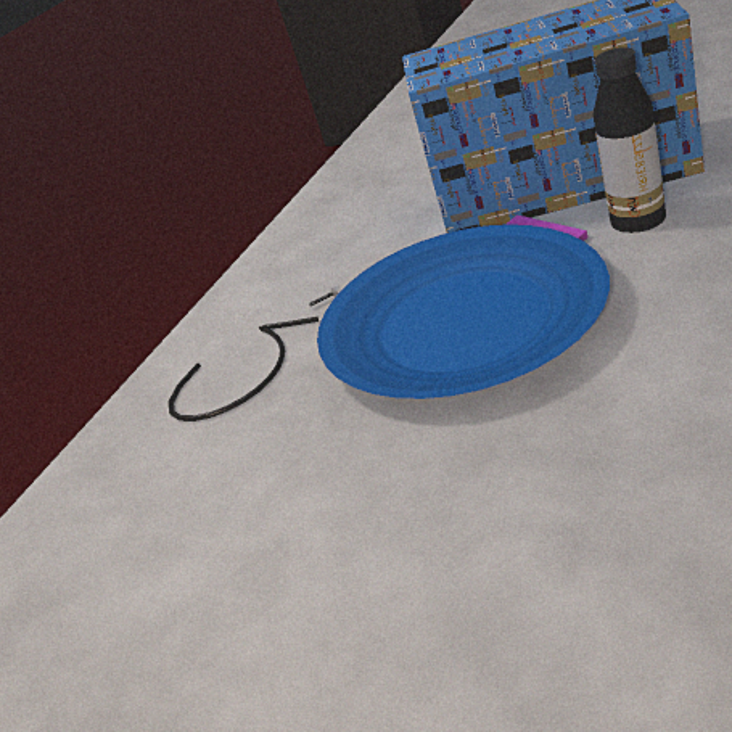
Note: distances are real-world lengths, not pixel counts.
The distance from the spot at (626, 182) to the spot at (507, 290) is 13.0 centimeters.
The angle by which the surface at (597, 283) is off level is 18°.
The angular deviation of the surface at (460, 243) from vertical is 71°.
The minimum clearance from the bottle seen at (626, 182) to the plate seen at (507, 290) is 4.6 centimeters.
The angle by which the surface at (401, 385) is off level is 19°.
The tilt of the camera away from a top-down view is 56°.
